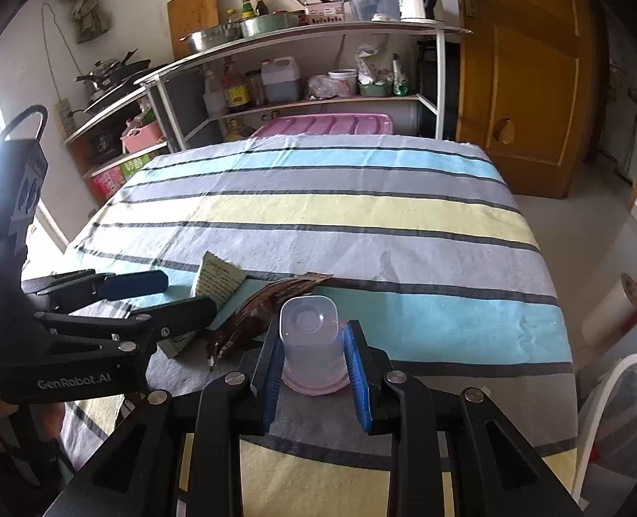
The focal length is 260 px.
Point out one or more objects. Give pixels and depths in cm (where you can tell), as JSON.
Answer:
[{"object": "wooden door", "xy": [520, 86]}, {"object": "white bin", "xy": [612, 410]}, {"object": "brown wrapper", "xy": [268, 305], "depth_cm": 13.9}, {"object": "sachet", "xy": [219, 278], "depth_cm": 16.6}, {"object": "clear plastic cup", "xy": [310, 339]}]

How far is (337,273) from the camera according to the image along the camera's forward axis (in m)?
0.17

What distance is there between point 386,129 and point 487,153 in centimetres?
50.3

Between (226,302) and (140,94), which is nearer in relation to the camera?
(226,302)

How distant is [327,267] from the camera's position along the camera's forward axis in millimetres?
176

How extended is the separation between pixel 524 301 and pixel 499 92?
41.57 inches

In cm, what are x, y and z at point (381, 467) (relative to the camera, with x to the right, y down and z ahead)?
(3.0, 9.7, 8.9)

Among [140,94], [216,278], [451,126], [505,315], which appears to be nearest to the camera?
[505,315]

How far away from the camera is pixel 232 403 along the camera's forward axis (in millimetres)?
65

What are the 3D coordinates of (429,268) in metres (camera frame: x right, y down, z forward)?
(0.074, 0.007, 0.164)

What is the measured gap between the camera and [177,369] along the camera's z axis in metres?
0.14

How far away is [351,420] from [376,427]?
2.20 inches

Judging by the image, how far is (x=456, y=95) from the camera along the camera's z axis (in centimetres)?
77.5

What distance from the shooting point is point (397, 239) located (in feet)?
0.61

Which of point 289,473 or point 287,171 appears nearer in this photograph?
point 289,473

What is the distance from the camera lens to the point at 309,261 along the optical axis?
0.599 ft

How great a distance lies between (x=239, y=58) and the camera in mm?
909

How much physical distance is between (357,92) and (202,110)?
0.71 m
